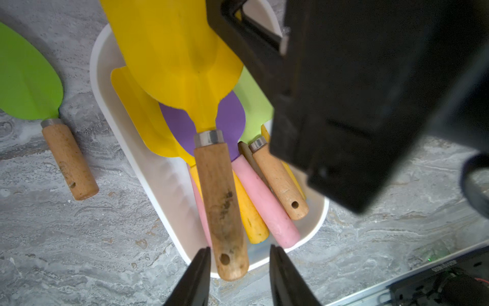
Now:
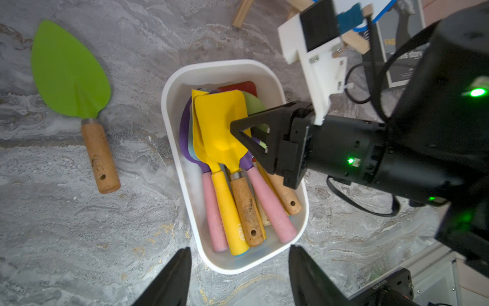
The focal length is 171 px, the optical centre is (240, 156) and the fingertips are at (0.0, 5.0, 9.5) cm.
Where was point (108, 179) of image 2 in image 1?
[79, 186]
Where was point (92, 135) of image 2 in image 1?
[52, 140]
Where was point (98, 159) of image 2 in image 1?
[64, 166]
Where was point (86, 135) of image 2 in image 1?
[47, 140]
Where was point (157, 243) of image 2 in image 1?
[157, 235]
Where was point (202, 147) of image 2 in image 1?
[160, 139]
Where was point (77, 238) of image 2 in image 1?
[83, 236]
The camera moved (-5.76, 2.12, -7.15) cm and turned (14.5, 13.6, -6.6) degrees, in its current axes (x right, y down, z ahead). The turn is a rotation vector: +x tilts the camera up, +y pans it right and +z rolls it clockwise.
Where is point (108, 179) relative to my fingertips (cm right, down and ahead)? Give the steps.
Same point in image 1: (79, 186)
Lens distortion: small
Without the rotation = (79, 186) rotated by (-14.5, -13.6, 6.6) degrees = (-50, 223)
Shift in x = -50 - 108 = -158 px
Pixels from centre = -50 - 240 = -290 px
Depth = (focal length * move right - pixels from centre * move ahead) / shift = (171 * (-5.76) - (-290) * (-7.15)) / (-158) = (-984.96 - 2073.5) / (-158) = -3058.46 / (-158) = 19.4 cm
Right of the camera ≈ -14.8 cm
Down from the camera ≈ 2.4 cm
Offset = (right, down, depth) - fingertips = (-14.8, 2.4, 19.4) - (0.0, 5.0, 9.5) = (-14.8, -2.6, 9.9) cm
Between the fingers? no
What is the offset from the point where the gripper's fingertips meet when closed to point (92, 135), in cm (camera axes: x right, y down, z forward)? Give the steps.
Same point in image 1: (52, 140)
Lens distortion: small
Without the rotation = (52, 140) rotated by (-14.5, -13.6, 6.6) degrees = (-66, 153)
Shift in x = -66 - 92 = -158 px
Pixels from centre = -66 - 240 = -306 px
Depth = (focal length * move right - pixels from centre * move ahead) / shift = (171 * (-5.76) - (-306) * (-7.15)) / (-158) = (-984.96 - 2187.9) / (-158) = -3172.86 / (-158) = 20.1 cm
Right of the camera ≈ -17.3 cm
Down from the camera ≈ -2.3 cm
Offset = (right, down, depth) - fingertips = (-17.3, -2.3, 20.1) - (0.0, 5.0, 9.5) = (-17.3, -7.3, 10.6) cm
Between the fingers? no
